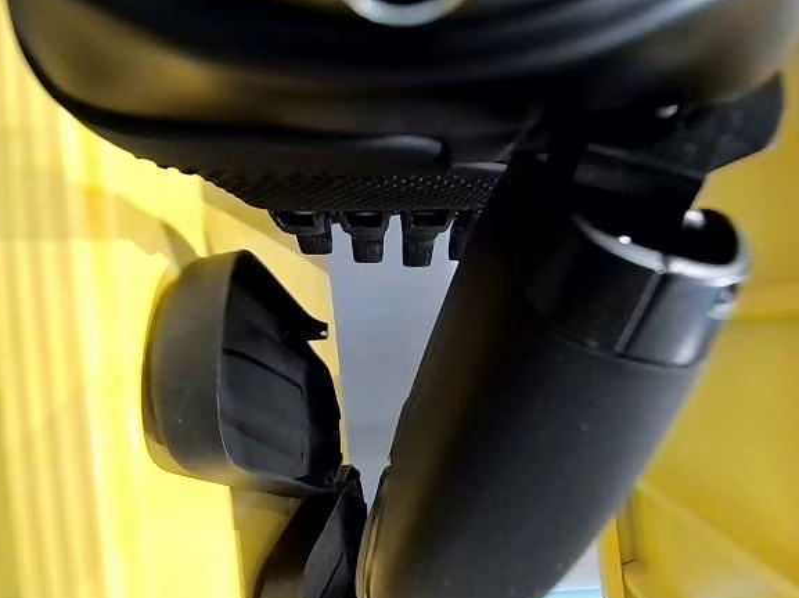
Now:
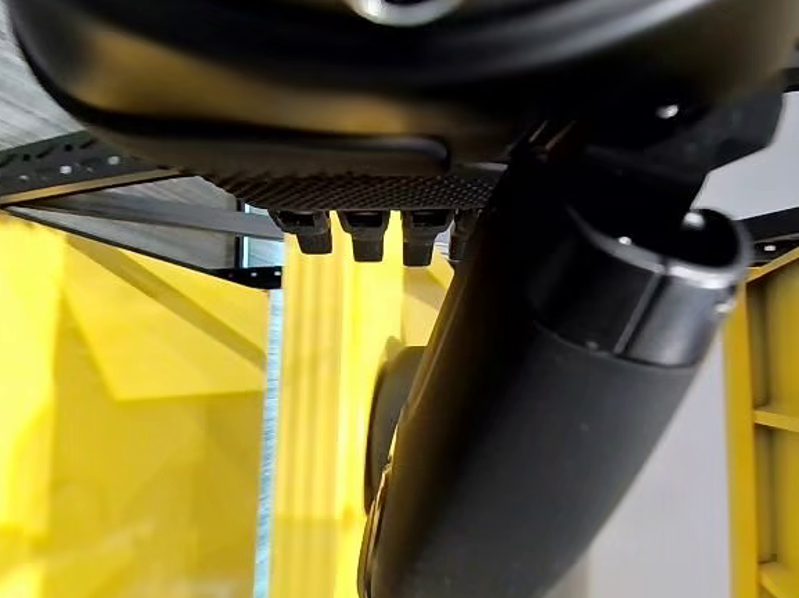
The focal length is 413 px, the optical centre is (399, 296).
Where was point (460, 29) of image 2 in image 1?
on the gripper
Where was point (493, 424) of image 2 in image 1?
on the gripper
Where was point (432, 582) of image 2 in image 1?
on the gripper
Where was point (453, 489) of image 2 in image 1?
on the gripper
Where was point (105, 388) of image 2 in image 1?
out of view
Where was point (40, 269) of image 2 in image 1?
out of view
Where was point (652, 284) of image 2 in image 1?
on the gripper
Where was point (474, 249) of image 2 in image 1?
on the gripper
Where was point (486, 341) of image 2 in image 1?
on the gripper
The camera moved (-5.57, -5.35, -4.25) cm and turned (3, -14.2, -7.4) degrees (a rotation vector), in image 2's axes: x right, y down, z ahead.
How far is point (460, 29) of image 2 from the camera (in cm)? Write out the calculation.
In image 1: it moves with the camera, so can't triangulate
Depth by eye: about 4.3 cm
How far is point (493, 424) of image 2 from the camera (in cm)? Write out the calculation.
In image 1: it moves with the camera, so can't triangulate
Depth by eye: about 6.3 cm
